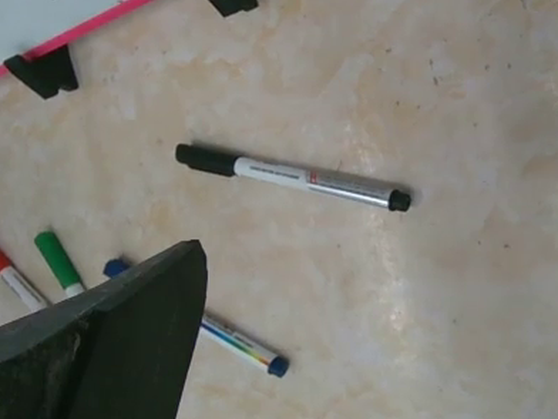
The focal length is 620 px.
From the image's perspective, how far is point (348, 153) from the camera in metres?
0.306

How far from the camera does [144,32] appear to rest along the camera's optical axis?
36.9cm

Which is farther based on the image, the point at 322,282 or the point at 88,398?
the point at 322,282

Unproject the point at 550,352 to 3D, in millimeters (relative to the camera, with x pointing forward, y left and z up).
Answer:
(265, -122, -66)

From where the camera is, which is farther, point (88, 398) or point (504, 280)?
point (504, 280)

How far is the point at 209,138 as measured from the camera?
1.173 feet

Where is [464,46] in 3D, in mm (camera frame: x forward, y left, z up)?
(256, -81, 71)

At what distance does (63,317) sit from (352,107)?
0.218 m

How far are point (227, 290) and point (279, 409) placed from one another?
0.076m

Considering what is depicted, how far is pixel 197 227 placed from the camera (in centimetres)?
38.0

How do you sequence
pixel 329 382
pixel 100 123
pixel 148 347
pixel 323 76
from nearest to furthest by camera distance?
pixel 148 347 → pixel 323 76 → pixel 329 382 → pixel 100 123

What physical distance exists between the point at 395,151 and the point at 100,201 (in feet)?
0.711

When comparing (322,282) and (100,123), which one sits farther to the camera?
(100,123)

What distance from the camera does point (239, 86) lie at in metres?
0.337

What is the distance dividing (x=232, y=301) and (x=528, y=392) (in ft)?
0.578

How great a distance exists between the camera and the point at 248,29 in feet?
1.065

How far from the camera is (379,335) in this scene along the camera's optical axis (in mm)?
320

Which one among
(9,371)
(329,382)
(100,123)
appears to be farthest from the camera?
(100,123)

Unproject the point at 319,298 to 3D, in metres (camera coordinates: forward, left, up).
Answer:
(0.338, -0.023, -0.048)

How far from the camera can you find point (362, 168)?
0.993ft

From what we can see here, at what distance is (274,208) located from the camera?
0.343m

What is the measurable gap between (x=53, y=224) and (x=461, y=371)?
0.981 ft

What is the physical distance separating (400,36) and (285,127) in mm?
81
